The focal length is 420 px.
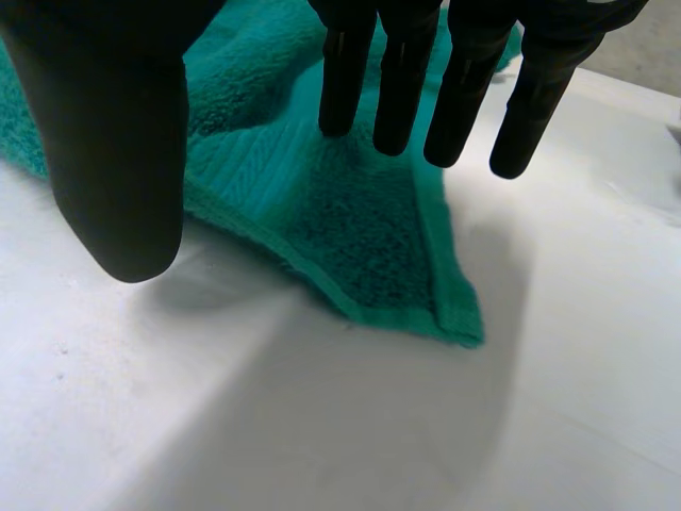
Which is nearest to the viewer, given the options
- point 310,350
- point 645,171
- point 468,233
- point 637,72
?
point 310,350

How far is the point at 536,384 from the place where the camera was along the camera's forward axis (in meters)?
0.129

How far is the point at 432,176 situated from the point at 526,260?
0.059 metres

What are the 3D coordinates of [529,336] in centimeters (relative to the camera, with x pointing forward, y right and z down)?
(14.1, 6.5, 2.9)

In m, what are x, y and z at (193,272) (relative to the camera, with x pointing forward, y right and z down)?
(0.135, -0.046, 0.006)

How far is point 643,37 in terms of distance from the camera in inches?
20.21

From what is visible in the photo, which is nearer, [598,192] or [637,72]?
[598,192]

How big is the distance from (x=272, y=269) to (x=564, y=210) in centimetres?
14.6

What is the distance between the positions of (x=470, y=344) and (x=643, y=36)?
58.6cm

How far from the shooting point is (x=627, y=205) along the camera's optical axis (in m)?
0.217

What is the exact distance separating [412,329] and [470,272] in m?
0.039

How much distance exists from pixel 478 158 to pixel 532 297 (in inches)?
3.63

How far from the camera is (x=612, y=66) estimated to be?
0.541m

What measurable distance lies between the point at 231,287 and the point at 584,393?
0.115 metres

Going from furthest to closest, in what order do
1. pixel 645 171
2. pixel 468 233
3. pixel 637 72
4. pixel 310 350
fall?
pixel 637 72 > pixel 645 171 > pixel 468 233 > pixel 310 350

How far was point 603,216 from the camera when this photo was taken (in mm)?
203

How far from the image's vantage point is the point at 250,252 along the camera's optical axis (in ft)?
0.472

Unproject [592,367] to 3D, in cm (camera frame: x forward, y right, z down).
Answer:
(13.6, 8.4, 3.8)

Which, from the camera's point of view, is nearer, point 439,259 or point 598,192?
point 439,259

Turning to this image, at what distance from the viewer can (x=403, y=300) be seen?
0.464 feet

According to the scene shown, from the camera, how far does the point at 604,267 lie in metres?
0.175

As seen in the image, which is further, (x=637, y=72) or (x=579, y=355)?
(x=637, y=72)

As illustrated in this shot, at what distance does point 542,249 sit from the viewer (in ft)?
0.574
